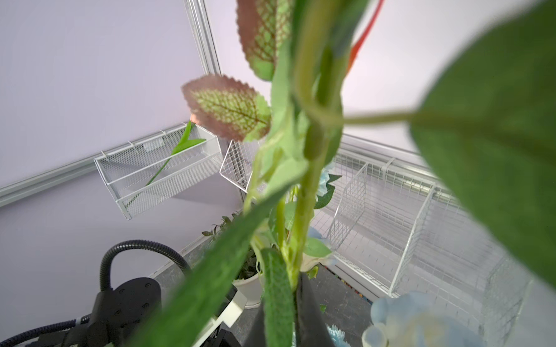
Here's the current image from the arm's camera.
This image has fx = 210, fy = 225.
Q: Distance from camera to the point at x=414, y=67: does it exceed 500mm? True or false?
A: false
Q: What's the distance between the point at x=176, y=208 and the point at x=414, y=67? Answer in a sentence.
A: I'd say 756mm.
Q: ok so the point at x=176, y=208 and the point at x=284, y=304, which one is further away from the camera in this shot
Answer in a sentence.
A: That's the point at x=176, y=208.
Q: distance camera the point at x=69, y=276
Answer in a sentence.
A: It's roughly 598mm from the lens.
